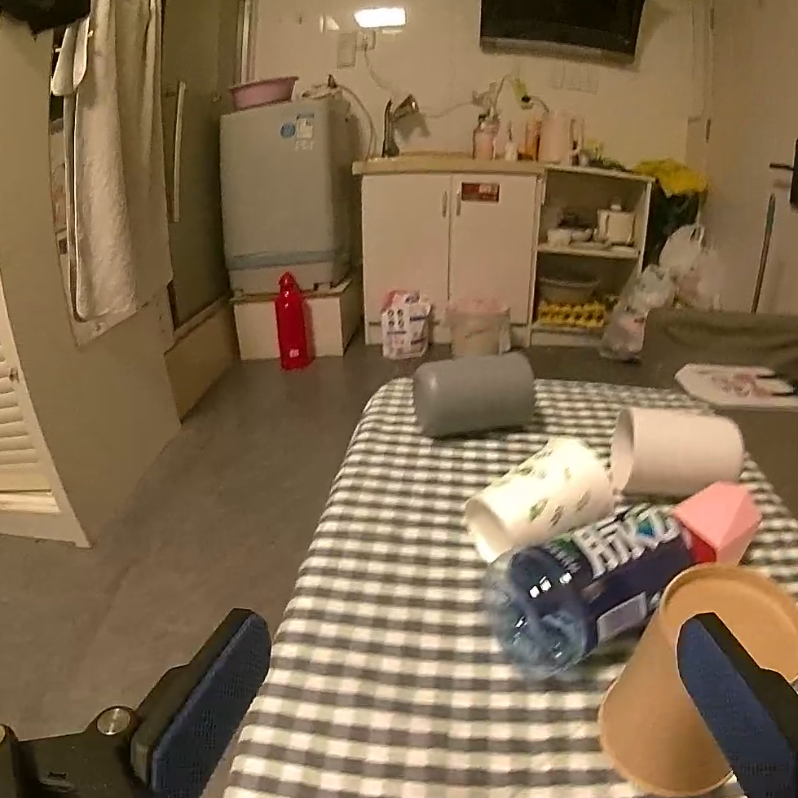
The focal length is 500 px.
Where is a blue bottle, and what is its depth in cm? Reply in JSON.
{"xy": [561, 597], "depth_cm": 22.8}
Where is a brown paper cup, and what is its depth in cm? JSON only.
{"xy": [655, 737], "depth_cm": 18.4}
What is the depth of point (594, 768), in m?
0.21
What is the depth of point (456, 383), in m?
0.43
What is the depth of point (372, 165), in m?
1.64
